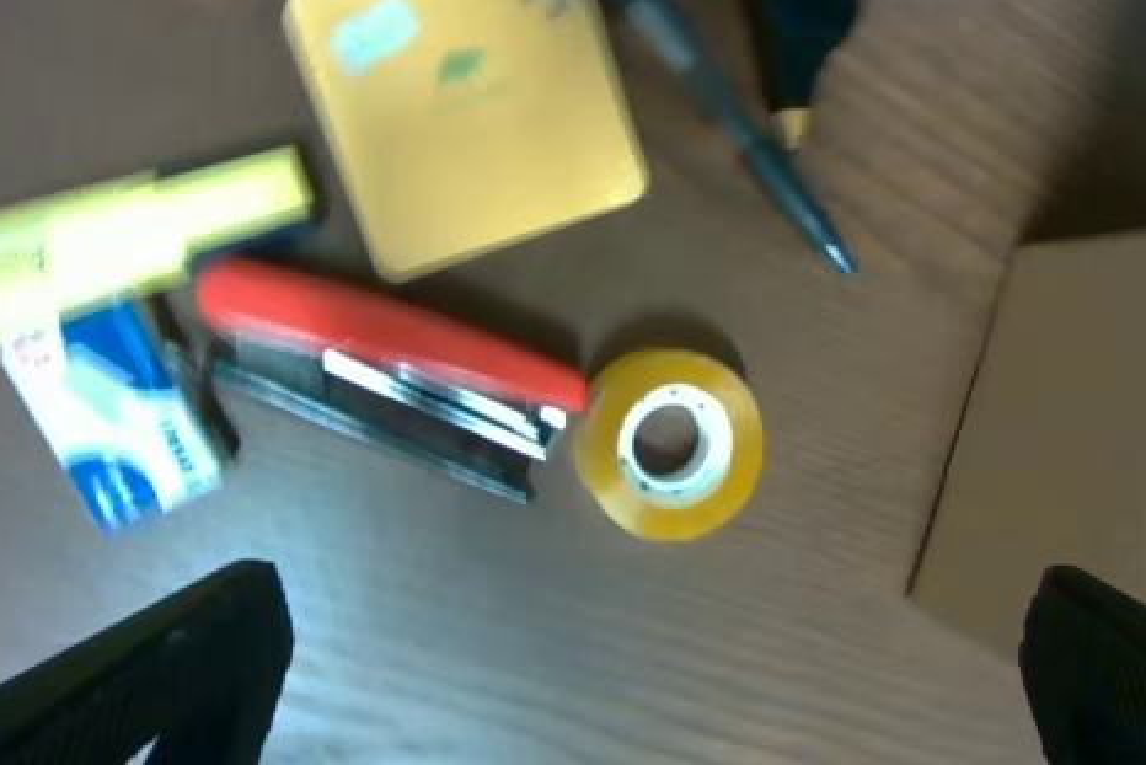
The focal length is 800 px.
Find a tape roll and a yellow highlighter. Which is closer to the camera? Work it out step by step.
Tape roll: at (675, 505), depth ≈ 23.6 cm
Yellow highlighter: at (18, 264), depth ≈ 19.0 cm
Depths: 19.0 < 23.6
Closer: yellow highlighter
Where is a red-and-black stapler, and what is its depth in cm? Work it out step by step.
Location: (335, 350)
Edges: (198, 305), (554, 436)
Size in the image = √((554 − 198)² + (436 − 305)²) = 379 px
True size ≈ 9.6 cm
Distance = focal length × true size / size in the image = 800 × 9.6 / 379 = 20.3 cm
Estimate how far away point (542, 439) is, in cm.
22.6
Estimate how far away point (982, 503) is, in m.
0.262
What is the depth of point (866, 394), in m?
0.274
